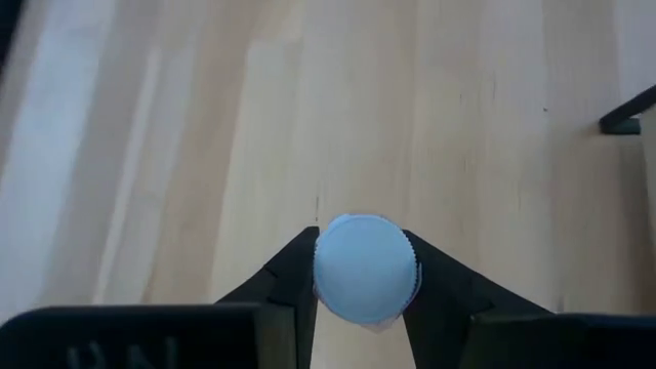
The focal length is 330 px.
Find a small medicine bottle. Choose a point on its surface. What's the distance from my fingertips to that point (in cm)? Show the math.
Where the fingertips would meet: pixel (361, 245), depth: about 11.0 cm
Small medicine bottle: pixel (365, 269), depth: about 8.1 cm
Forward = object depth - fingertip depth = 8.1 - 11.0 = -2.9 cm
Right of the fingertips: about -0.2 cm
Down from the fingertips: about 0.1 cm
Straight-line distance = sqrt(forward^2 + right^2 + down^2) = sqrt((-2.9)^2 + (-0.2)^2 + 0.1^2) = 2.9 cm
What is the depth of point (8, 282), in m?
0.27
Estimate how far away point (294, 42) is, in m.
0.28
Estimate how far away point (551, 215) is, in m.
0.22
